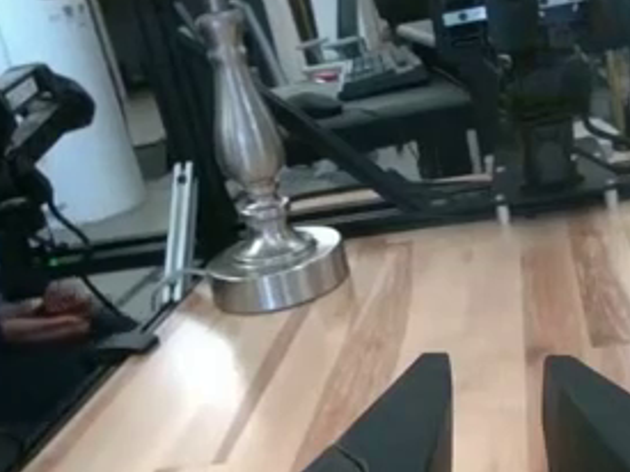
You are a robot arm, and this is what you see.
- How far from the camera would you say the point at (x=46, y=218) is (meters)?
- 0.924m
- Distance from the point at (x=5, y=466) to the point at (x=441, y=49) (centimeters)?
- 42.5cm
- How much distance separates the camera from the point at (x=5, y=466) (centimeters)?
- 49.0cm
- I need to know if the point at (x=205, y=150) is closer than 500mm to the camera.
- nope
